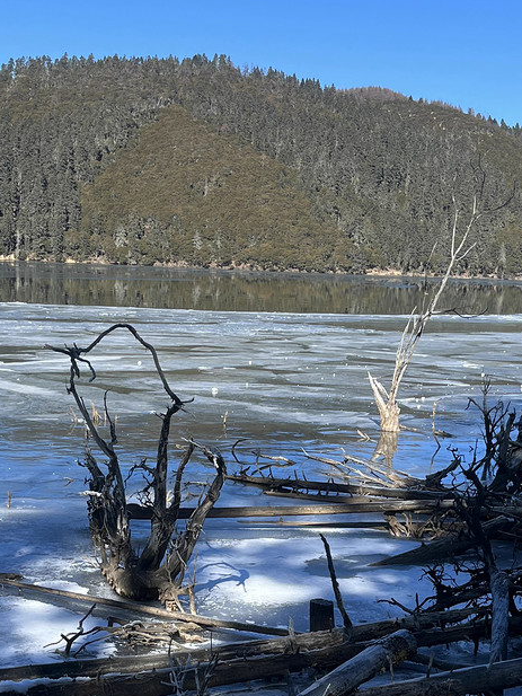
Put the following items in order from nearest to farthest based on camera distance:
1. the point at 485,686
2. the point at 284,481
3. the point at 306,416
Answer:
the point at 485,686 < the point at 284,481 < the point at 306,416

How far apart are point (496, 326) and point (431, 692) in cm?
4437

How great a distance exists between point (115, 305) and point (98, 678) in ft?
146

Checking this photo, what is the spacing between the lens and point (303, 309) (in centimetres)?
5361

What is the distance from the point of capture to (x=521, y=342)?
3935cm

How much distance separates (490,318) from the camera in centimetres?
5363

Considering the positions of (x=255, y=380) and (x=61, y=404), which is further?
(x=255, y=380)

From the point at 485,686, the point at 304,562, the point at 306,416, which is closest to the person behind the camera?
the point at 485,686

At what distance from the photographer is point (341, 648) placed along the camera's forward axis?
18.5ft

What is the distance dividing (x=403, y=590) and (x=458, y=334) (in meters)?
35.1

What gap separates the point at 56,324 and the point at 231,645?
1265 inches

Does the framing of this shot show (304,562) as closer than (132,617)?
No

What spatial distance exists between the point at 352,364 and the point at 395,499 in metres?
17.9

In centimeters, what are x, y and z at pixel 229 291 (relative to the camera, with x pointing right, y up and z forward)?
(-210, 370, 6981)

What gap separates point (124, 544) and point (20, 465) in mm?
6222

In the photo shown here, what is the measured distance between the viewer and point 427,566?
891 cm

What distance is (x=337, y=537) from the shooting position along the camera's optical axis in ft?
33.5

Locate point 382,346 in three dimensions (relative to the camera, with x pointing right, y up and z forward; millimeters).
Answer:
(4131, -9, 34424)

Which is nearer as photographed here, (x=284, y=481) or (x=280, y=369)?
(x=284, y=481)

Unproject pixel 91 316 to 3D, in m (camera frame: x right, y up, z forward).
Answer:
(-6.63, 1.17, 40.65)

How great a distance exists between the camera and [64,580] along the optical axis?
8.67 metres

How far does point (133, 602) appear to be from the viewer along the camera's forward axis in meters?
7.80

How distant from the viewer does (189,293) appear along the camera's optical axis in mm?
64562
